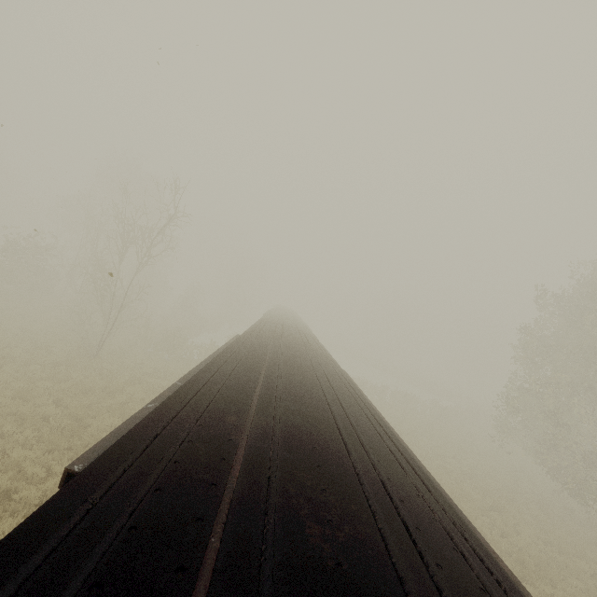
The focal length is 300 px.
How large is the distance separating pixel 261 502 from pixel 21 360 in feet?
56.9

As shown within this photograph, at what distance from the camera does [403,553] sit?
203cm

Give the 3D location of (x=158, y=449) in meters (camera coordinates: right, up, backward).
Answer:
(-1.16, -1.25, -2.47)

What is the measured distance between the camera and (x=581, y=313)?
17.5 meters

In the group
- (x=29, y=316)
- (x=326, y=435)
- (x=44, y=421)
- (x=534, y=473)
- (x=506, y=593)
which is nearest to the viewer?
(x=506, y=593)

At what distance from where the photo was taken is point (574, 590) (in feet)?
35.8

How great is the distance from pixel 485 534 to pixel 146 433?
52.5 feet

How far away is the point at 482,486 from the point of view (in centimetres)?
1711

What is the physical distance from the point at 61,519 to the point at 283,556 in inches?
49.2

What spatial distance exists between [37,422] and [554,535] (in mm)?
22267

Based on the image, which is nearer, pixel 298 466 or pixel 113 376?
pixel 298 466

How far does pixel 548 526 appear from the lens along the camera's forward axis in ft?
49.4

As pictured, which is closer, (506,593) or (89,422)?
(506,593)

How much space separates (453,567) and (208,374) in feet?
12.3

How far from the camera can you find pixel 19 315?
62.5 ft

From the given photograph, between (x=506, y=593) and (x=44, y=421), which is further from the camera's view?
(x=44, y=421)

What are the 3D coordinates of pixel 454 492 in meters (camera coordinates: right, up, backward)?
(8.24, -10.21, -15.75)

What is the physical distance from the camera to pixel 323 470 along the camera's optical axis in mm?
2662

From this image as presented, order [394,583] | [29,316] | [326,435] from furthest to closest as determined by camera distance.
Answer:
[29,316] > [326,435] > [394,583]
